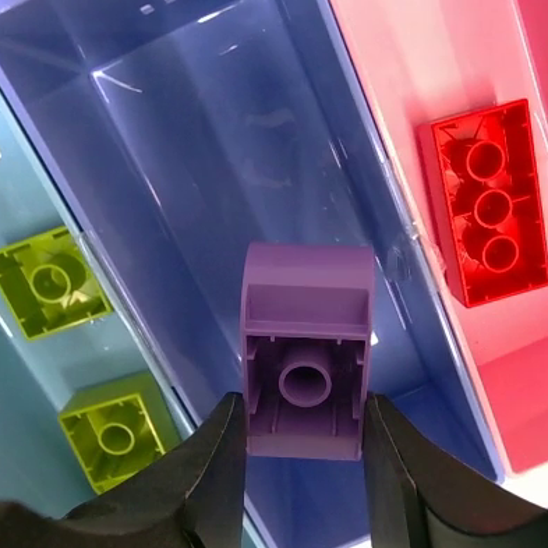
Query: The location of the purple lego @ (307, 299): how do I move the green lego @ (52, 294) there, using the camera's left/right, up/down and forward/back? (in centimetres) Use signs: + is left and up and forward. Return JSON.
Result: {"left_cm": -8.6, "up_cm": -0.4, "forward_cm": -5.3}
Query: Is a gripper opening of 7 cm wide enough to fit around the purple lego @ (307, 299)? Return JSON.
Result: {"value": true}
